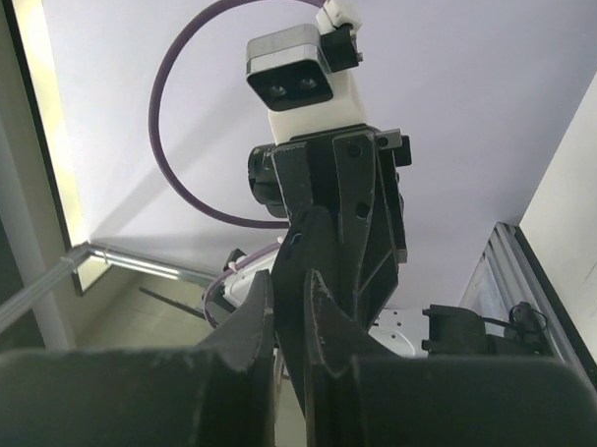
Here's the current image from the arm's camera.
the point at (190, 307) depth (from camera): 83.6 cm
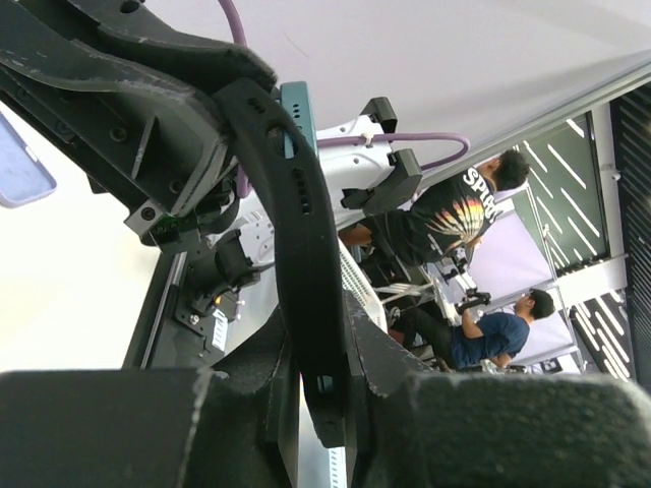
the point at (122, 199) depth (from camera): 17.8 cm
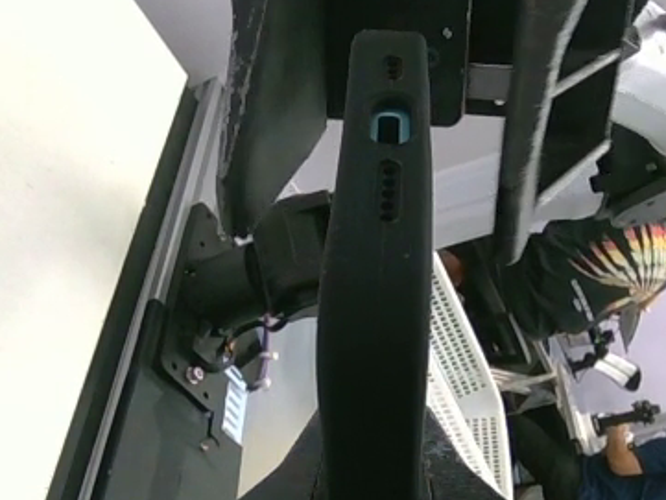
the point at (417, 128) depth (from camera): 9.8 cm
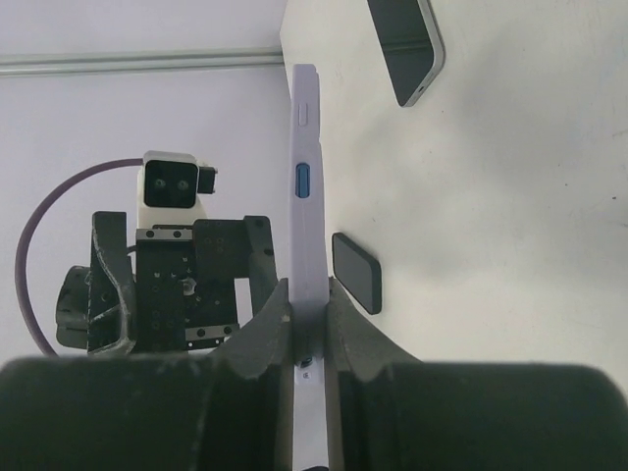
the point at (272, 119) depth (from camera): 81.7 cm
